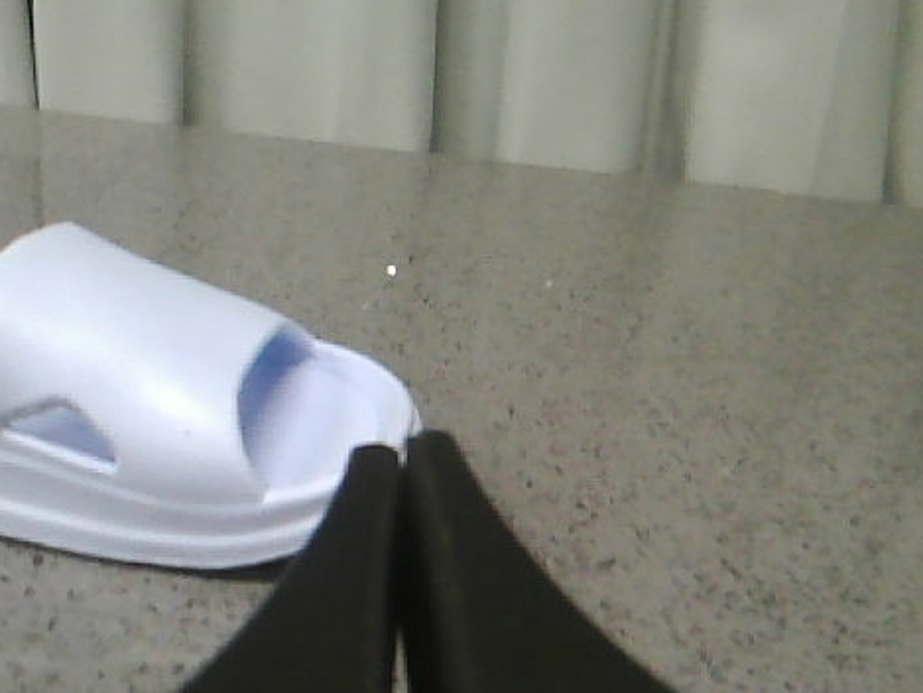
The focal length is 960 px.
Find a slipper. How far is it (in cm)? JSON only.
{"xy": [85, 400], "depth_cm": 24.6}
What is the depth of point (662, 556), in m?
0.27
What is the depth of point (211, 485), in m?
0.24
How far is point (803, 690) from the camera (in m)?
0.23
